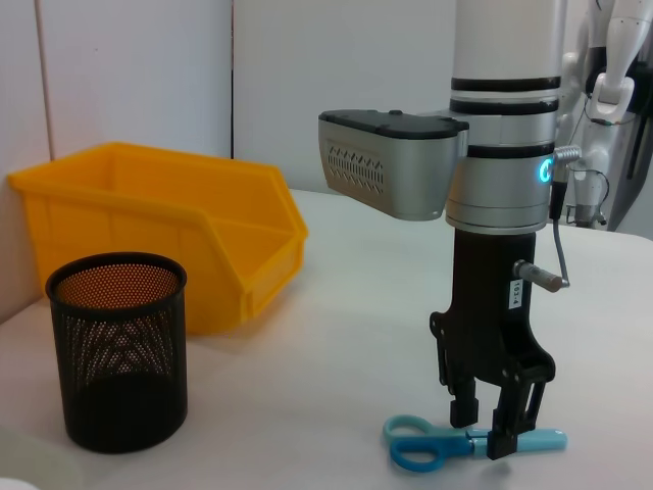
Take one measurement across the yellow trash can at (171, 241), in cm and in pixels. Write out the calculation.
Real size ≈ 24.5 cm
Edge pixels: (25, 218), (303, 262)
Size in pixels = sqrt((303 - 25)^2 + (262 - 218)^2) = 281 px
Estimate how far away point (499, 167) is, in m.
0.32
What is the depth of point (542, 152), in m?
0.32
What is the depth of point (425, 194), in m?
0.30
